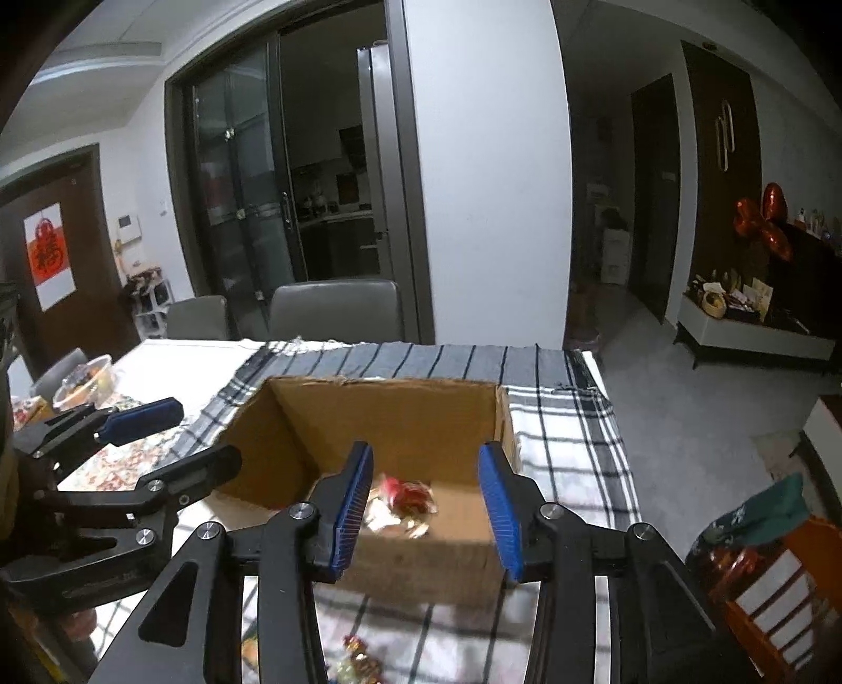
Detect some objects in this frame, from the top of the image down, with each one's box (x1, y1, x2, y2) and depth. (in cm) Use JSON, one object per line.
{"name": "glass sliding door", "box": [192, 44, 306, 340], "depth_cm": 157.7}
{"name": "brown door", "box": [629, 75, 680, 320], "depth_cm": 178.8}
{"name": "gray chair", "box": [269, 278, 404, 343], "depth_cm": 71.8}
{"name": "gray chair", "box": [166, 295, 231, 340], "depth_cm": 81.9}
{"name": "cardboard box", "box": [208, 377, 517, 607], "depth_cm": 33.8}
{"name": "wrapped candy", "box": [363, 475, 437, 538], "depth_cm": 30.0}

